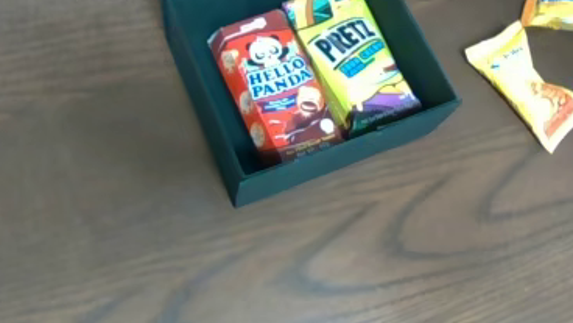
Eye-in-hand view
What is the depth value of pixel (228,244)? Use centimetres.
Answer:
43.7 centimetres
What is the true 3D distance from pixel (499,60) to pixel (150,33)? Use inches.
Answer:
13.6 inches
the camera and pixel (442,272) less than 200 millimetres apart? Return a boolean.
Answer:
false
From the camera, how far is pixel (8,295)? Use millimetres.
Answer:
400 millimetres
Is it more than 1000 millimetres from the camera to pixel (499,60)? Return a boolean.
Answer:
false
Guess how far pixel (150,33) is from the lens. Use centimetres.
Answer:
49.5 centimetres
